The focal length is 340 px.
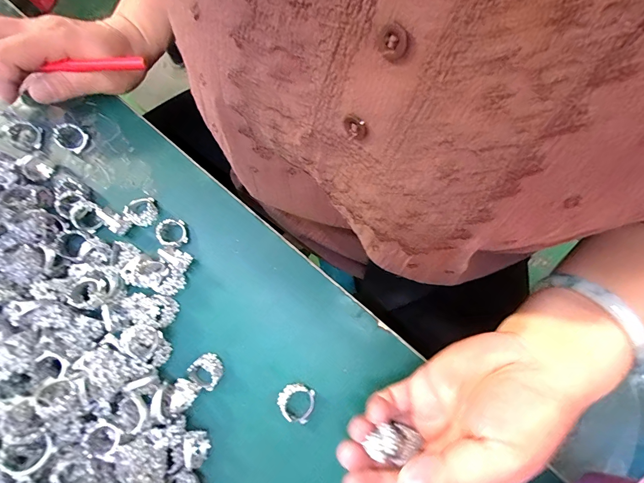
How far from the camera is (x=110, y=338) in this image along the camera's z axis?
23.7cm

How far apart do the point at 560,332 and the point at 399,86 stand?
0.536 feet

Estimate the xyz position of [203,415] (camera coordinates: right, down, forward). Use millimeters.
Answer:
(-87, 127, 247)

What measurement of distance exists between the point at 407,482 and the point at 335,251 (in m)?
0.202

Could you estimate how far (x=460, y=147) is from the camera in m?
0.134

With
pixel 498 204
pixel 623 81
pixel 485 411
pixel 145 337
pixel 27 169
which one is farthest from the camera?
pixel 27 169

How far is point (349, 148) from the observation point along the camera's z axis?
0.166 m

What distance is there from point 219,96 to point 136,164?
146 millimetres

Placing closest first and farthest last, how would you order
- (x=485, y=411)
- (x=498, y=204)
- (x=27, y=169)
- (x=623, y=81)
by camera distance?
(x=623, y=81) → (x=498, y=204) → (x=485, y=411) → (x=27, y=169)

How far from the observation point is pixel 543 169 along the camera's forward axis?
130 mm

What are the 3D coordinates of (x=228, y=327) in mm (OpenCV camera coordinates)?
(-71, 65, 257)

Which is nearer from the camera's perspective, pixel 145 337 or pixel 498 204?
pixel 498 204

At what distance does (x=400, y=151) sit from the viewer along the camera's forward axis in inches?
5.79

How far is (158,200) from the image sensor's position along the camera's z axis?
0.919 feet

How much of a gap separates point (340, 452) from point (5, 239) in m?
0.275

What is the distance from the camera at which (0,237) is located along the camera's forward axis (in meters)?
0.244

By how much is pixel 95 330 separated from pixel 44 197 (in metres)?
0.119

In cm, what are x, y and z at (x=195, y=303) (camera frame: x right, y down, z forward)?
(-9.8, 4.8, 26.1)

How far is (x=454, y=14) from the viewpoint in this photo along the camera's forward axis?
0.118m

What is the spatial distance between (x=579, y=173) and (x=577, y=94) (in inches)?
1.19

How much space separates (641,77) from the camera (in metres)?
0.107

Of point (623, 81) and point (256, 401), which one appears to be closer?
point (623, 81)

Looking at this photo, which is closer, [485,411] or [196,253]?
[485,411]
